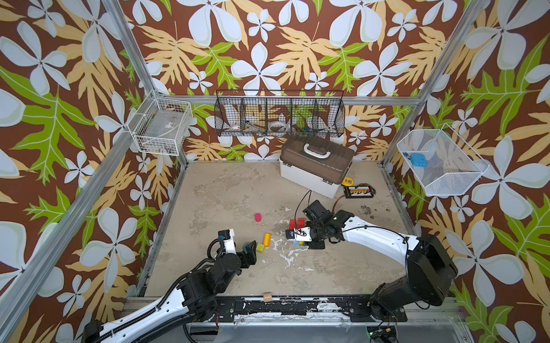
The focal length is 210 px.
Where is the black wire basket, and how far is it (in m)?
(243, 113), 0.990 m
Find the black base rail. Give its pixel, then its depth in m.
(274, 308), 0.764 m
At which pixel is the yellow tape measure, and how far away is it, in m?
(347, 181), 1.112 m
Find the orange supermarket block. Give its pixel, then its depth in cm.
(267, 237), 92.6 cm
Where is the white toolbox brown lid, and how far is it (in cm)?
(316, 162), 95.9 cm
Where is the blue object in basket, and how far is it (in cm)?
(418, 159), 87.2 cm
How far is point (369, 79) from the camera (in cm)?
89.5
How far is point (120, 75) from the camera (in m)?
0.753
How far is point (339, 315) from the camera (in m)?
0.749
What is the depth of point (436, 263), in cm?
47.6
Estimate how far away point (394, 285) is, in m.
0.585
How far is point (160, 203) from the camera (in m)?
1.031
